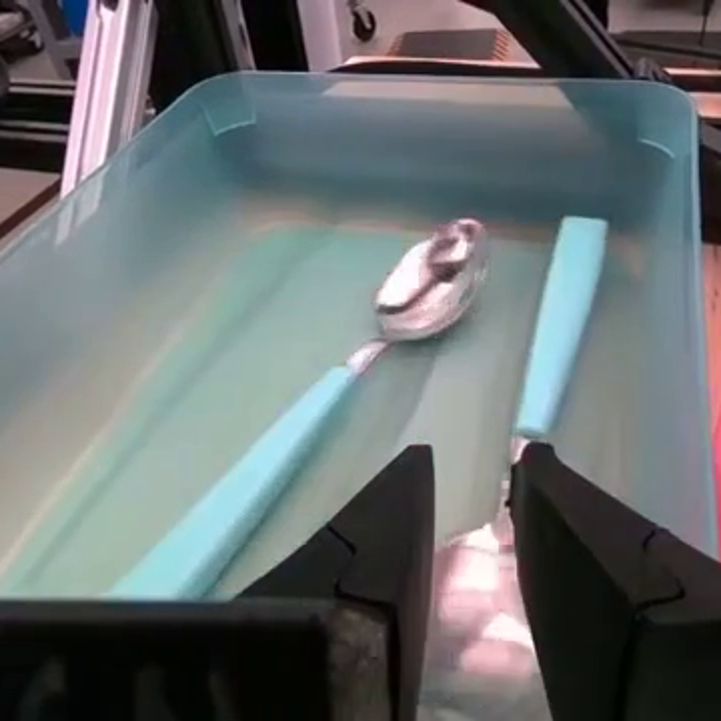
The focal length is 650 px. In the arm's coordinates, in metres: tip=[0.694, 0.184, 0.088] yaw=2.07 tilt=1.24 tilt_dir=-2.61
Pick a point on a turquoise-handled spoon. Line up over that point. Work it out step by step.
Turquoise-handled spoon: pixel (557, 329)
Spot straight below the gripper: (475, 668)
Gap right in the picture ≈ 0.034 m
Gap up in the picture ≈ 0.096 m
Picture right, in the arm's axes = (cos(yaw), sin(yaw)) = (cos(2.07), sin(2.07)) = (-0.479, 0.878)
Picture up, in the arm's axes = (-sin(yaw), cos(yaw)) = (-0.878, -0.479)
Move = gap right × picture right + gap up × picture up = 0.034 × (-0.479, 0.878) + 0.096 × (-0.878, -0.479) = (-0.101, -0.016) m
New position = tip + move = (0.694, 0.184) + (-0.101, -0.016) = (0.593, 0.168) m
Length of the move = √((-0.101)² + (-0.016)²) = 0.102 m
Lined up before the move (within 0.02 m)? 0.102 ≥ 0.02, so no
